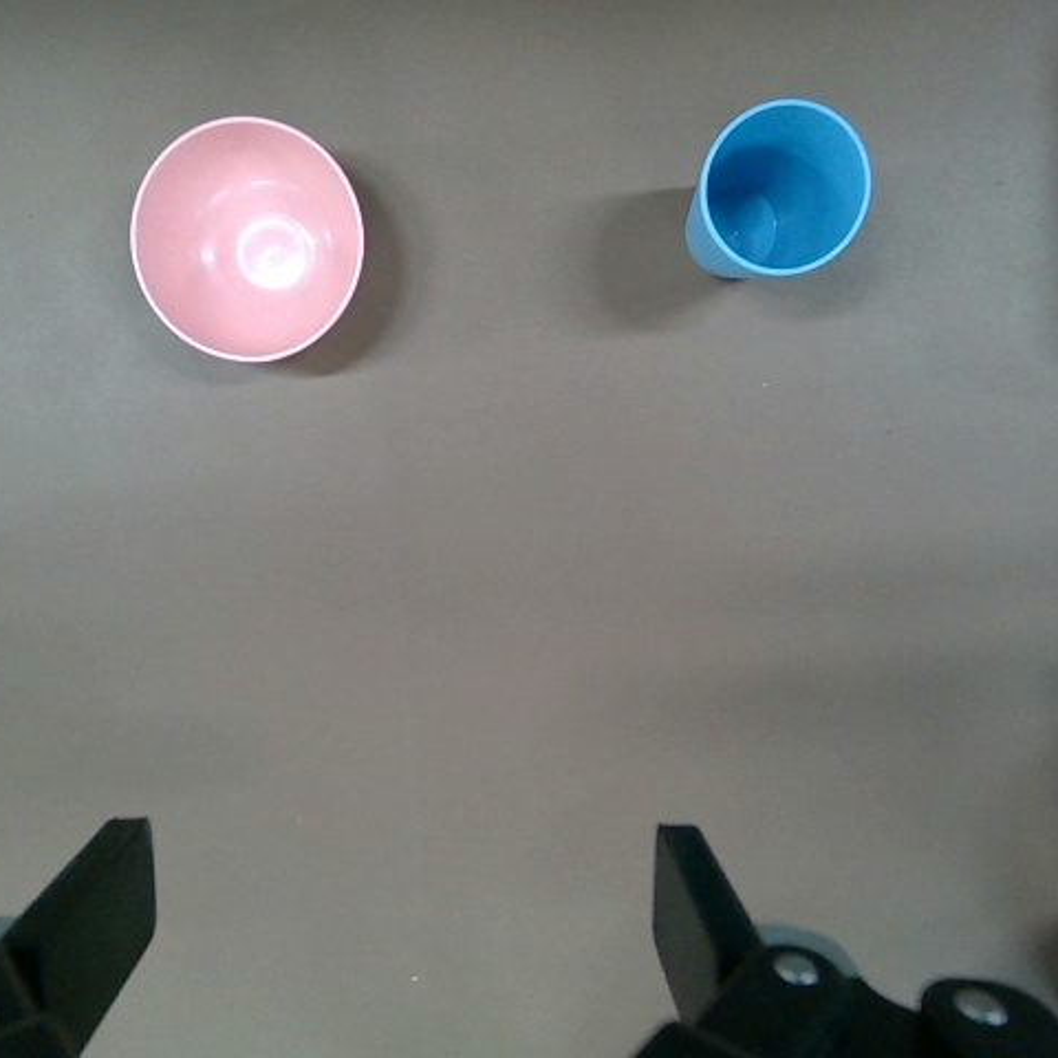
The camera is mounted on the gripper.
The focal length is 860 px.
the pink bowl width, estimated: 13.5cm
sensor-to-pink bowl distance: 53.2cm
